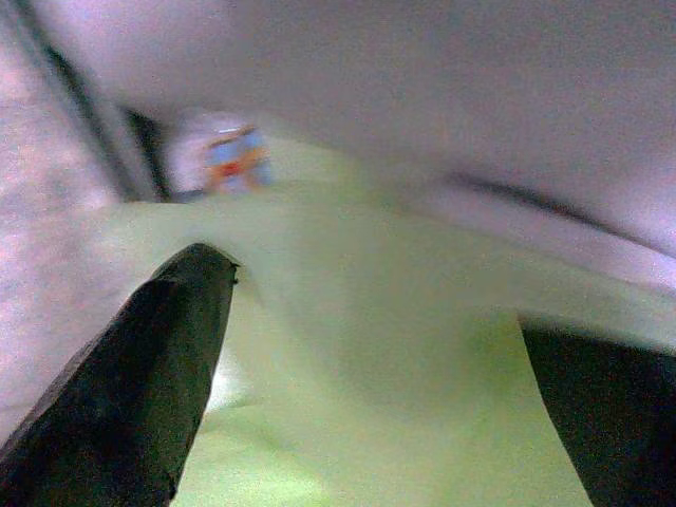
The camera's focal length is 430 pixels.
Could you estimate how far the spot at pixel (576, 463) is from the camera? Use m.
Around 0.075 m

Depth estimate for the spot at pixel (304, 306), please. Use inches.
Around 3.7 in

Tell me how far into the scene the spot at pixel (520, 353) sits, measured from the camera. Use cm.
Around 8.5 cm

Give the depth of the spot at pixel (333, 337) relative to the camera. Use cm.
Around 9.6 cm

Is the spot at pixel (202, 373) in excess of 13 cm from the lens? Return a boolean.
False

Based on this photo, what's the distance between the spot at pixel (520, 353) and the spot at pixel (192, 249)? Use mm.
Around 69 mm

